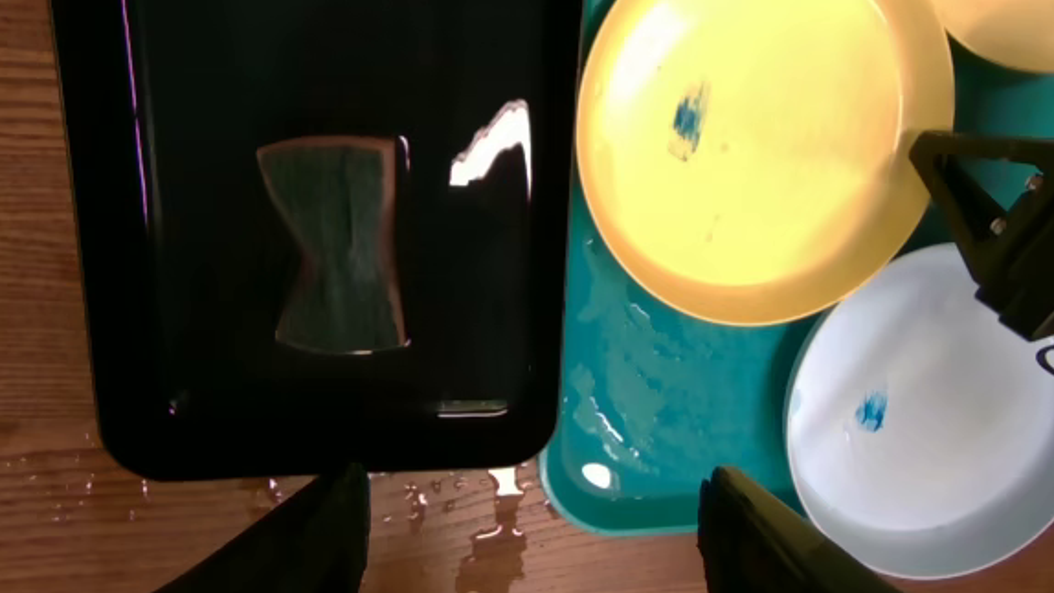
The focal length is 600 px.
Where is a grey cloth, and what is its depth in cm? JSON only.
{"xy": [331, 241], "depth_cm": 24.6}
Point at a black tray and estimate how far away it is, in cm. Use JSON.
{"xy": [188, 390], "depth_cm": 27.4}
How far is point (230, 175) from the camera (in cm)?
25.6
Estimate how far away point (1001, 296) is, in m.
0.24
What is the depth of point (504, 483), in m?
0.32
